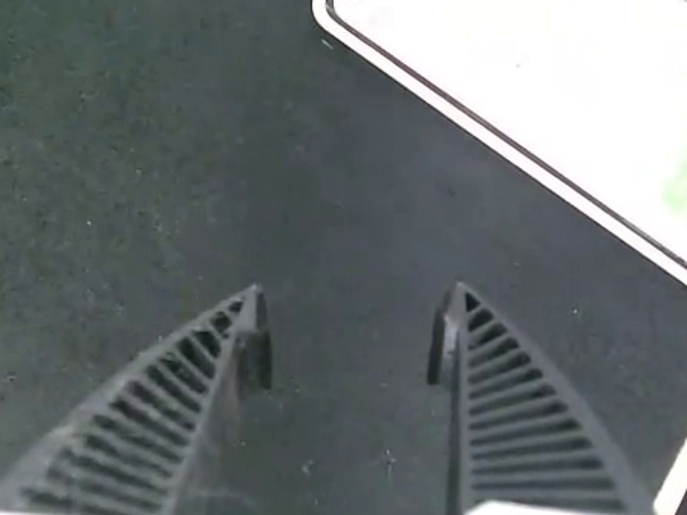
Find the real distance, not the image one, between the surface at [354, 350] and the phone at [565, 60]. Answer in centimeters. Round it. The estimated distance from the phone at [565, 60] to the surface at [354, 350] is 11 cm.
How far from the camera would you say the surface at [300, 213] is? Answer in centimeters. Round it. The depth of the surface at [300, 213] is 21 cm.
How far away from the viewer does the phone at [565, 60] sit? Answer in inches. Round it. In this image, the depth of the phone at [565, 60] is roughly 8 in.
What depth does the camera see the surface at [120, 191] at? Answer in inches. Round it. Along the camera's viewing axis, the surface at [120, 191] is 8 in out.
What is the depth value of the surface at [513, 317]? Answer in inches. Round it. The surface at [513, 317] has a depth from the camera of 8 in.
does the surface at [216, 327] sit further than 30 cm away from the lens nope
